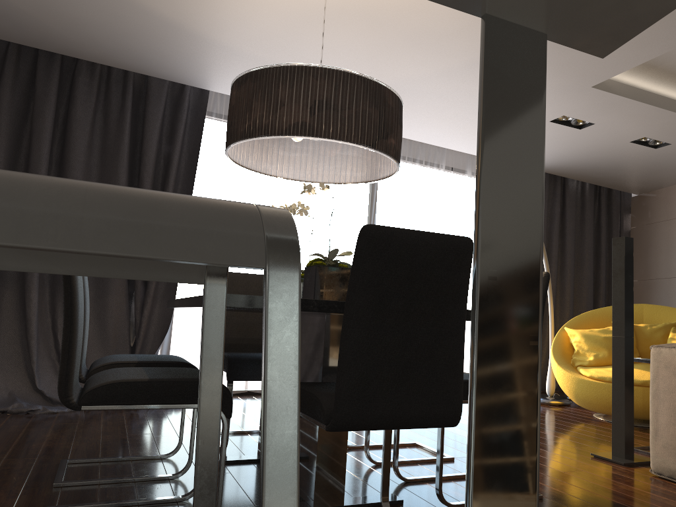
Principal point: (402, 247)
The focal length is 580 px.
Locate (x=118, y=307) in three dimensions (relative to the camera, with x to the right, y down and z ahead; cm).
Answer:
(-220, 46, 451)

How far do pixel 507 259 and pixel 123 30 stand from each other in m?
4.07

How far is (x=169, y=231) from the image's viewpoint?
17.7 inches

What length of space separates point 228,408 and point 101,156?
135 inches

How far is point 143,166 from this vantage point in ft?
15.2

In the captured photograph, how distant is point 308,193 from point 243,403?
2.93m

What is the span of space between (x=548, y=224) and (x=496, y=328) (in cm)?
666

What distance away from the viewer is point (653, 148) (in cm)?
562

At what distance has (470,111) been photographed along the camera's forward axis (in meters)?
4.90

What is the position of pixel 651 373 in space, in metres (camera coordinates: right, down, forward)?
(1.28, 0.65, 2.98)

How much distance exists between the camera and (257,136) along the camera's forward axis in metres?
2.35

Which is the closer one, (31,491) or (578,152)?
(31,491)

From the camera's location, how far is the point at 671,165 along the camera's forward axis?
613cm

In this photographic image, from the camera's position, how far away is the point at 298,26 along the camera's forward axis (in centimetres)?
362

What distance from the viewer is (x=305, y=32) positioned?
12.1 ft

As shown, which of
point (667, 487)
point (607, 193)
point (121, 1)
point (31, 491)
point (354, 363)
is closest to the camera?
point (354, 363)

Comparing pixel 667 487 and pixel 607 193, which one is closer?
pixel 667 487

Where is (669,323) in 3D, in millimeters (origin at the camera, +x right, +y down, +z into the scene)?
(2378, 670, 5158)

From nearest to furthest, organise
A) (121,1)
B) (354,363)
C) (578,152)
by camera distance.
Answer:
1. (354,363)
2. (121,1)
3. (578,152)

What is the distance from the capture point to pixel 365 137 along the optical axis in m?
2.40

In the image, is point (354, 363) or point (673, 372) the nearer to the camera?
point (354, 363)

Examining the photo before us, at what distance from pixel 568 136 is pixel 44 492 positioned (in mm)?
4748

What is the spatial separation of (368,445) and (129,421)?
1764mm
